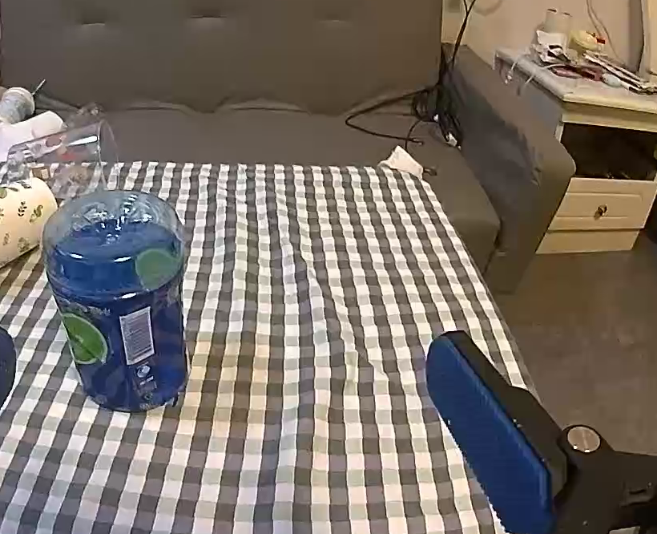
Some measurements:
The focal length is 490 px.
Operator: Quick one: the surface at (339, 107) or the surface at (114, 235), which is farther out from the camera?
Robot: the surface at (339, 107)
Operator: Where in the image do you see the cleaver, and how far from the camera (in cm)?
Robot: not in frame
Operator: what depth is the checked tabletop at (304, 290) at
Robot: 35.3 cm
